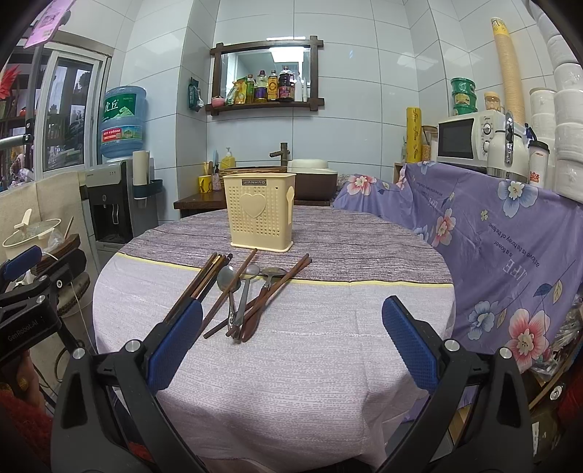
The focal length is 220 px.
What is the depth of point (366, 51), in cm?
109.4
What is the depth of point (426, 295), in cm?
29.2
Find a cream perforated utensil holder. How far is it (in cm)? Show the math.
Position in the image: (259, 199)
Endpoints: (259, 173), (259, 249)
Size in the image = 249 - 173 = 76 px
Actual size ≈ 15.8 cm
Depth = focal length · actual size / size in the image = 220 · 15.8 / 76 = 45.7 cm
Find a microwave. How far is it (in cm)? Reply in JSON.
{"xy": [464, 135], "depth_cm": 69.8}
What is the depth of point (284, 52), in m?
1.146
